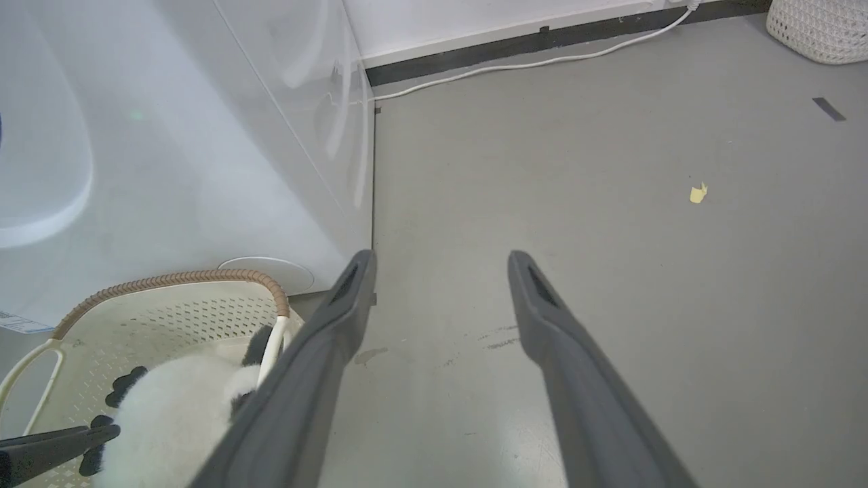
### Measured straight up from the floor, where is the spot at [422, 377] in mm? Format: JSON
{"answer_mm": 0}

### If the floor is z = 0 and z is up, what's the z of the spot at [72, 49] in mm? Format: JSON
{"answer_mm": 373}

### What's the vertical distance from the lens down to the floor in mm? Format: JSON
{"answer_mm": 429}

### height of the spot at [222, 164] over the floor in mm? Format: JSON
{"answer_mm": 272}

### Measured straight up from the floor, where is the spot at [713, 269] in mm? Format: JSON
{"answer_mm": 0}

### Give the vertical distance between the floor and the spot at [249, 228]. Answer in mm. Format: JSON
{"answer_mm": 190}

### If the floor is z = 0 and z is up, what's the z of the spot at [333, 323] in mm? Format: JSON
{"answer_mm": 357}

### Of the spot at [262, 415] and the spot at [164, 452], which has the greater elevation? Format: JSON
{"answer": "spot at [262, 415]"}

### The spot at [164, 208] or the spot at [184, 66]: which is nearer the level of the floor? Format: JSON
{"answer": "spot at [164, 208]"}

